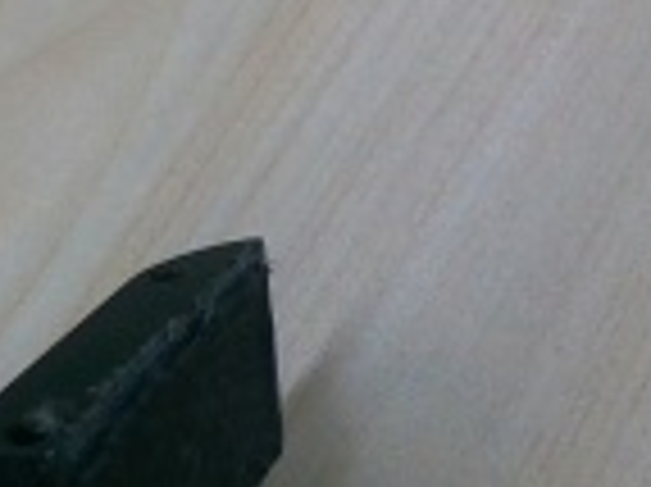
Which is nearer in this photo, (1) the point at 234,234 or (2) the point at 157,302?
(2) the point at 157,302

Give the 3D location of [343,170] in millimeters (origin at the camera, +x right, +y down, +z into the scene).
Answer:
(3, -9, 124)

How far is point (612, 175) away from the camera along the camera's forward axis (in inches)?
4.54

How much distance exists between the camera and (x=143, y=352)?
76 millimetres

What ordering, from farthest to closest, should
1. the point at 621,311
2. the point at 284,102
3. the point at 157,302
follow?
the point at 284,102 > the point at 621,311 > the point at 157,302

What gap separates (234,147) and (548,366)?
48 mm

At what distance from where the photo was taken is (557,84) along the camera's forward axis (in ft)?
0.404

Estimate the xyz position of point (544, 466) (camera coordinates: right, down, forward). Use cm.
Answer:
(2.3, 2.3, 10.2)

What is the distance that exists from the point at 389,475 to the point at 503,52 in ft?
0.184

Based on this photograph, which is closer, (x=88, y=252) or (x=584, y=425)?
(x=584, y=425)

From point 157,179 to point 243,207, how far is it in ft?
0.038

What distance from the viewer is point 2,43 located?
143 millimetres

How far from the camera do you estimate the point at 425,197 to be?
0.392ft

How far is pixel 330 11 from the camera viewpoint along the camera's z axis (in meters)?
0.136

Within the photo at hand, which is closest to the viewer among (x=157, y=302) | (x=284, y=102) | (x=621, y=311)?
(x=157, y=302)

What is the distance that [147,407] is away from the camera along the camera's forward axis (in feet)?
0.241

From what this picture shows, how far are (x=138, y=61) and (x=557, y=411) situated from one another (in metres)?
0.072

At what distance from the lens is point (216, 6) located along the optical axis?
0.458 ft

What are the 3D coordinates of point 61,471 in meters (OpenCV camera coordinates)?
(-0.015, 0.014, 0.065)

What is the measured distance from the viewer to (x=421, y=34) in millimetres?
131

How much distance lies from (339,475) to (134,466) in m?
0.039

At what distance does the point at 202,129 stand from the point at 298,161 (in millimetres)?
13
